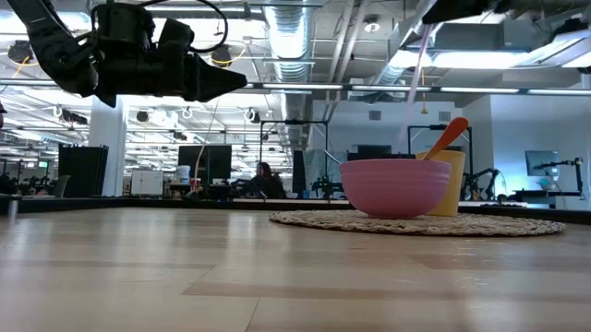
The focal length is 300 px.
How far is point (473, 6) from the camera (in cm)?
43.7
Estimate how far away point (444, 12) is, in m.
0.447
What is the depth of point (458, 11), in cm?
41.5
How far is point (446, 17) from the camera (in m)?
0.446
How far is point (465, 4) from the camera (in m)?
0.381
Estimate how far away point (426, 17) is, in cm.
47.9
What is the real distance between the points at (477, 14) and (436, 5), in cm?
6.0
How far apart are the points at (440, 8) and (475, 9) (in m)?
0.047
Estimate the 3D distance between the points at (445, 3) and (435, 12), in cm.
10.0
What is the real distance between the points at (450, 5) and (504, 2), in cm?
14.5
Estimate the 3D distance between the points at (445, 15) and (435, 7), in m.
0.023
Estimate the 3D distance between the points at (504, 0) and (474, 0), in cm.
8.9
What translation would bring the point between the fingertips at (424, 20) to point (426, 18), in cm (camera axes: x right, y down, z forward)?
-0.1, 0.1, -0.9
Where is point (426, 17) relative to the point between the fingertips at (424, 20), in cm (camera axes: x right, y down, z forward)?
-0.1, 0.0, -0.9
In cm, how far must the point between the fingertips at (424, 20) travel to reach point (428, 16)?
1.3
